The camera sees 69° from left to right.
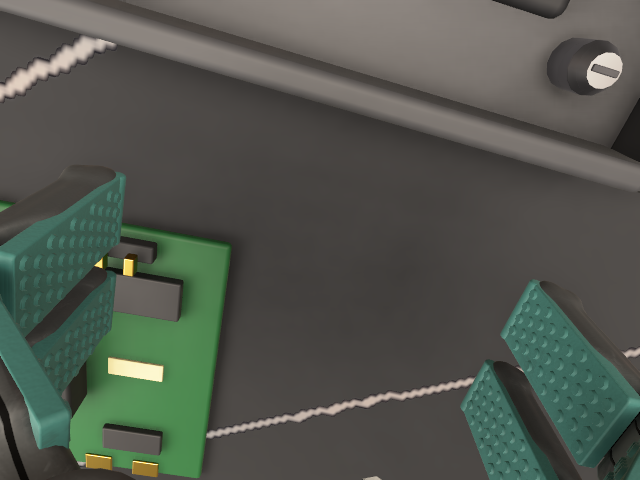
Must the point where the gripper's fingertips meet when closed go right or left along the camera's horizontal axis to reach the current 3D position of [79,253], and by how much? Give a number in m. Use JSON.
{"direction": "left", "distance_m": 0.052}

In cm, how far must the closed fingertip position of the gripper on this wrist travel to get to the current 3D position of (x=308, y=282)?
7.1

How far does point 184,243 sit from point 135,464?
14.1cm

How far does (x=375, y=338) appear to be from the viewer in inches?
8.64

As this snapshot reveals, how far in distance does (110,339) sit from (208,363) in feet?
0.152

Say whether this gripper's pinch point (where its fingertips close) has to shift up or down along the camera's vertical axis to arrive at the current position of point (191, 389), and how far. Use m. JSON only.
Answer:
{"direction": "down", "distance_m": 0.055}

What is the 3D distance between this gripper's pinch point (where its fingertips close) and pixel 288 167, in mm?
68

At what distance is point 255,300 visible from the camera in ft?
0.690

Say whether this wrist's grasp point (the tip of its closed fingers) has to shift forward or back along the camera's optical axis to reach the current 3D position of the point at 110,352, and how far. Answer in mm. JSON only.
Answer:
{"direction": "forward", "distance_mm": 83}

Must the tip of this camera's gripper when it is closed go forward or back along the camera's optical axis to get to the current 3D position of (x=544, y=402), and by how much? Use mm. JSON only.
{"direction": "back", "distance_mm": 22}

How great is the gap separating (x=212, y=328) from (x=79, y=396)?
73 mm

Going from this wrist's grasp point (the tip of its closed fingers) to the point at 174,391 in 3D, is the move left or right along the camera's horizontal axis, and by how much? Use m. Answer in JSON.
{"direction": "left", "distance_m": 0.070}

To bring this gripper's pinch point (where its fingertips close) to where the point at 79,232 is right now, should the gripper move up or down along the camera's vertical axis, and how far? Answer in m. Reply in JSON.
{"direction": "up", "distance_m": 0.020}

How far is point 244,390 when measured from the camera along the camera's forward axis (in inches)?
9.24

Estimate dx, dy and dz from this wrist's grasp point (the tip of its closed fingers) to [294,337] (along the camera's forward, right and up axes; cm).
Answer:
(8.5, -1.0, -2.8)

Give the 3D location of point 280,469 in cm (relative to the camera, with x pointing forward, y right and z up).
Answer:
(26.1, -2.2, -13.0)

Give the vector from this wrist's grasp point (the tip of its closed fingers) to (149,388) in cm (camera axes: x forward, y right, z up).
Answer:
(9.3, -8.3, -5.5)

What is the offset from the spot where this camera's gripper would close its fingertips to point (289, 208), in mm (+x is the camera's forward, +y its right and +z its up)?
(55, -11, 31)

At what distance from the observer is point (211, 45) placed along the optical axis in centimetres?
12.4

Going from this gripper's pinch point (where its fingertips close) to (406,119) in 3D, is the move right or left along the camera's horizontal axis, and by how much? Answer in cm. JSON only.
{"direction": "right", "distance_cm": 2.6}
